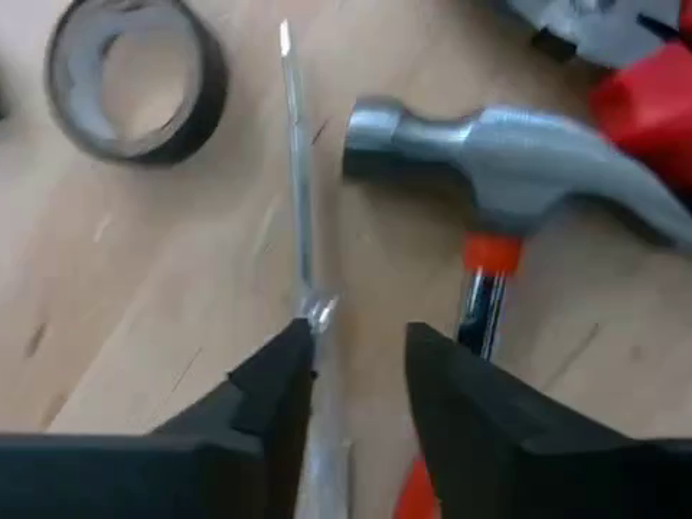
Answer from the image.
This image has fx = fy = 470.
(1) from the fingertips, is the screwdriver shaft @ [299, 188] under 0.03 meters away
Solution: No.
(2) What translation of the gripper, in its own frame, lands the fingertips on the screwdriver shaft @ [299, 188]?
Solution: 0.014 meters left; 0.033 meters up; 0.022 meters forward.
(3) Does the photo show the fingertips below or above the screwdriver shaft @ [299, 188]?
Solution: Below.
